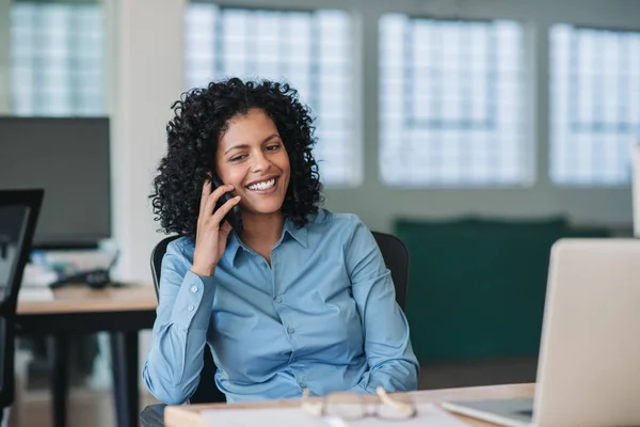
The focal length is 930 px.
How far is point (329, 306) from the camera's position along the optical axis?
1.86m

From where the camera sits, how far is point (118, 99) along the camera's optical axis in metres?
4.59

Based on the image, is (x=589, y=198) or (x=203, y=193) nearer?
(x=203, y=193)

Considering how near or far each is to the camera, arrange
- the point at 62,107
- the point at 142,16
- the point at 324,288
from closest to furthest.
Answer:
the point at 324,288 < the point at 142,16 < the point at 62,107

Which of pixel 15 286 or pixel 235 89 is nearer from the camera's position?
pixel 235 89

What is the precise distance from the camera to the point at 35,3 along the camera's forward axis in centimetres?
612

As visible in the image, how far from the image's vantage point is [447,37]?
797 centimetres

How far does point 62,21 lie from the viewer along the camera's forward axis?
241 inches

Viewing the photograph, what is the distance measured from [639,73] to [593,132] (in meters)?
0.80

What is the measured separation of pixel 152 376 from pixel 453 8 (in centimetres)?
662

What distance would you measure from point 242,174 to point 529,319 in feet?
17.4

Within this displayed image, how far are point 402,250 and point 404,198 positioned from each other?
5674 mm

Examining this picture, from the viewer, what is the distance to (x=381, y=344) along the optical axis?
1851mm

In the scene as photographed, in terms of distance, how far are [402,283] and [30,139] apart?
1.74 m

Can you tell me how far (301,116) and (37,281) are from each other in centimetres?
158

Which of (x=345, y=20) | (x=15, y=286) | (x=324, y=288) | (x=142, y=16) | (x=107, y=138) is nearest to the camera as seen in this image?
(x=324, y=288)

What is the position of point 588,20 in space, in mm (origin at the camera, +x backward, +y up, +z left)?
(-8195, 1695, -2362)

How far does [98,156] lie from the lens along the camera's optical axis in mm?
3277

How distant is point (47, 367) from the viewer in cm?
505

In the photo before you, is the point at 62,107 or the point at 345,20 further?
the point at 345,20

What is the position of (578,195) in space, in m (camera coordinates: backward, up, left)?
(-8.21, 0.16, -2.28)

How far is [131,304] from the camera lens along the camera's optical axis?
284 centimetres

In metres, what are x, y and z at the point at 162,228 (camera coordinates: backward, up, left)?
(-2.03, -0.03, 0.34)
